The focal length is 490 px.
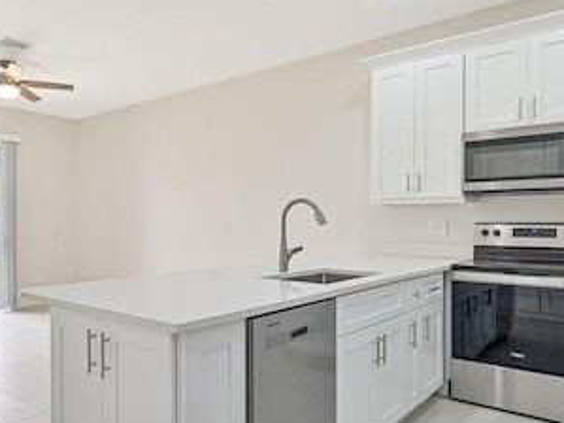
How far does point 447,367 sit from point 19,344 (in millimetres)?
3722

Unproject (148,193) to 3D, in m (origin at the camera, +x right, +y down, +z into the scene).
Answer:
(-1.75, -0.23, 6.11)

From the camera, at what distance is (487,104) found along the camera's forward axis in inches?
145

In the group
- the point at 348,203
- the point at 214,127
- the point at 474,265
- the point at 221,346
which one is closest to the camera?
the point at 221,346

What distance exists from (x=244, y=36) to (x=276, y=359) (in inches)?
125

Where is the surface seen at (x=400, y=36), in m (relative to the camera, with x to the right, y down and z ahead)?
(0.92, -1.44, 4.43)

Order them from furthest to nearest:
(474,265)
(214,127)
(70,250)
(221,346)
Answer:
(70,250) → (214,127) → (474,265) → (221,346)

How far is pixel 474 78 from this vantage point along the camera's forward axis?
3.73m

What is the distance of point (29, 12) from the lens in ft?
11.3

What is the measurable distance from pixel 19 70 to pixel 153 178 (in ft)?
7.03

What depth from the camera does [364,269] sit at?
3.14m

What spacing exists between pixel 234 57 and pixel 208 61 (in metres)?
0.27

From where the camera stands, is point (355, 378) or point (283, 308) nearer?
point (283, 308)

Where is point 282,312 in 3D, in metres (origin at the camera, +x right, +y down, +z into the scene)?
(-0.02, 0.38, 1.85)

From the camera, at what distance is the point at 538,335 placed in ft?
10.7

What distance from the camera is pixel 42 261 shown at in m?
6.54

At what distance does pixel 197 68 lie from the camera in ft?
16.5

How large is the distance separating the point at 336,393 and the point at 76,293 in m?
1.20

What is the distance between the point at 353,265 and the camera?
3.39 meters

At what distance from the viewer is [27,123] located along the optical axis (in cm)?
636

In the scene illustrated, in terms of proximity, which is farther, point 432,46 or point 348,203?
point 348,203

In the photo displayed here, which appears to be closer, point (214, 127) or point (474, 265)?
point (474, 265)

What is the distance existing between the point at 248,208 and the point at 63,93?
2639 millimetres
